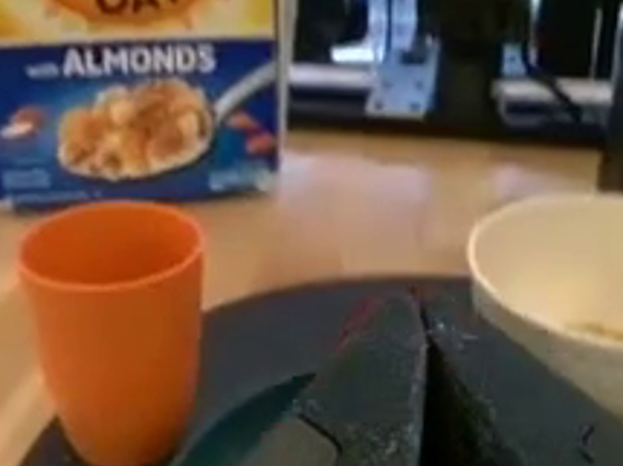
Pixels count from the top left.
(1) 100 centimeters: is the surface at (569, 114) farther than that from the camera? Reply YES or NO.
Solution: NO
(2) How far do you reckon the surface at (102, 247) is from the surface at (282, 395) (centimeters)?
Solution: Approximately 10.8 centimeters
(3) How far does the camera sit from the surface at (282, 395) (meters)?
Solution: Approximately 0.441 meters
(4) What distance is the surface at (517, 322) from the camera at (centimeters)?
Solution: Approximately 42.1 centimeters
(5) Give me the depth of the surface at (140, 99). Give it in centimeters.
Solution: Approximately 65.6 centimeters
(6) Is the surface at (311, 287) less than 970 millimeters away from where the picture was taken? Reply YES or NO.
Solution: YES
